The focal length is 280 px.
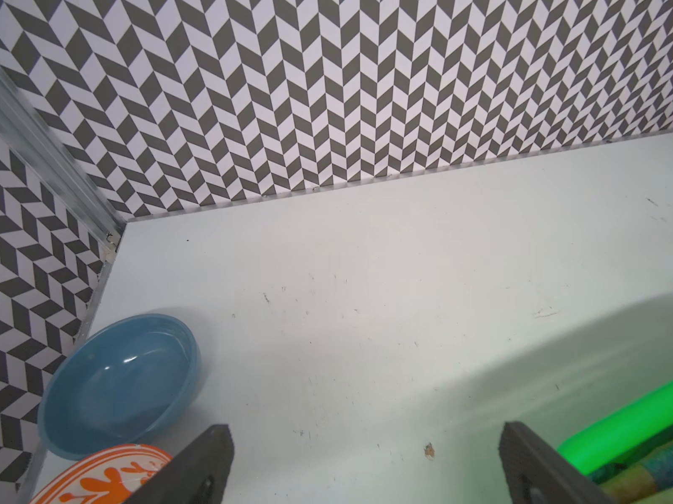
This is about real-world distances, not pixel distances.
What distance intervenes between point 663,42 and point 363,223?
557 millimetres

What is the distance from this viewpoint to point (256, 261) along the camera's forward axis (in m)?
0.398

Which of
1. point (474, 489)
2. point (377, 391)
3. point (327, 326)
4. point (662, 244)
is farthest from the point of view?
point (662, 244)

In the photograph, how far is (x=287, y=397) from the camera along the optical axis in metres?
0.274

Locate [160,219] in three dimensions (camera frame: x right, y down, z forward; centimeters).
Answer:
(-27.9, -4.6, 47.2)

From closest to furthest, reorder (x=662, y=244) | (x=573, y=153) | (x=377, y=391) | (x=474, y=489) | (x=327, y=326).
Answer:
(x=474, y=489), (x=377, y=391), (x=327, y=326), (x=662, y=244), (x=573, y=153)

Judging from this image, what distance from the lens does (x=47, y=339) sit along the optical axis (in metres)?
0.358

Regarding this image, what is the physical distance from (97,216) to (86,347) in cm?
23.1

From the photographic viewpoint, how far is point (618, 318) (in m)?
0.298

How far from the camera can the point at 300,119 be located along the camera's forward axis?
43.1 centimetres

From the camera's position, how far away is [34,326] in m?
0.346

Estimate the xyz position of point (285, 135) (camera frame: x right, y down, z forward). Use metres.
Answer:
(-0.074, -0.163, 0.444)

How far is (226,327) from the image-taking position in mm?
331

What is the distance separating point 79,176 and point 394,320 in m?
0.456

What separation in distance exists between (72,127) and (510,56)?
1.982ft

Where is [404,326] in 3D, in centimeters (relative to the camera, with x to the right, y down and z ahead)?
(7.9, 8.1, 31.4)

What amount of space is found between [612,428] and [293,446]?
9.25 inches

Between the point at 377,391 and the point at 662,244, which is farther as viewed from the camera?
the point at 662,244

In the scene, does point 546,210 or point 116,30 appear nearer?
point 116,30

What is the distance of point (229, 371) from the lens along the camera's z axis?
0.296 metres

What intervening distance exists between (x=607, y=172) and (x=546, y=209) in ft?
0.568

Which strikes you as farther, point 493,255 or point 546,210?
point 546,210

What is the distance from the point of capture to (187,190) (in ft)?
1.564
